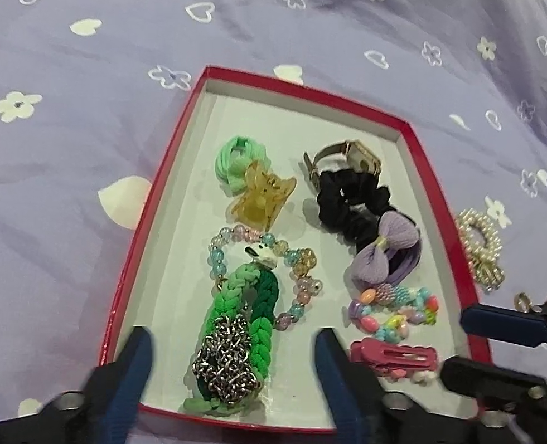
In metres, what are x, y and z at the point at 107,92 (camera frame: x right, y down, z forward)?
(-0.138, -0.114, 0.255)

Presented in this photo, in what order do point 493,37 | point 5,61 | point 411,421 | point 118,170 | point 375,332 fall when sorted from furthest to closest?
point 493,37
point 5,61
point 118,170
point 375,332
point 411,421

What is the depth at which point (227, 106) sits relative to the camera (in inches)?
11.78

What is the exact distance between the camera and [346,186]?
23.0cm

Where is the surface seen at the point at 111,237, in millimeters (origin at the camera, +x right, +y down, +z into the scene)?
(-92, 8, 181)

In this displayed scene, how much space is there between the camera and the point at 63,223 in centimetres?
17.4

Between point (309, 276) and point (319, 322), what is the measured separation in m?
0.031

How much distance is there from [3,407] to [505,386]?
224mm

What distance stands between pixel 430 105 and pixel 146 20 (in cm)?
37.1

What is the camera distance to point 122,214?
0.193 m

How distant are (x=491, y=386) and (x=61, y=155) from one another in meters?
0.285

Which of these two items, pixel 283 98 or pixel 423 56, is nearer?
pixel 283 98

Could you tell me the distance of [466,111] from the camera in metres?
0.450

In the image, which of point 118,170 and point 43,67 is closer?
point 118,170

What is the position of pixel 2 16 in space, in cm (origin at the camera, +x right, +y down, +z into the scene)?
(-33.2, -27.9, 27.8)

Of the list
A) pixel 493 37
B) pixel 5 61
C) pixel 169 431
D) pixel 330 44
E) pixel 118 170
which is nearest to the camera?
pixel 169 431

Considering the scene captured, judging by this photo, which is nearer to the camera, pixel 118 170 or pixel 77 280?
pixel 77 280

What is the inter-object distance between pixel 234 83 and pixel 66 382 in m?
0.280

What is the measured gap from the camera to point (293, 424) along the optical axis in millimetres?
147

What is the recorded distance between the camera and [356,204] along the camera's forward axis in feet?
0.779

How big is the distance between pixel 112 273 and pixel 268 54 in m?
0.318

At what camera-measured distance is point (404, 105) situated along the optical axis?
0.392m

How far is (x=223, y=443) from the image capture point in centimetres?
12.9
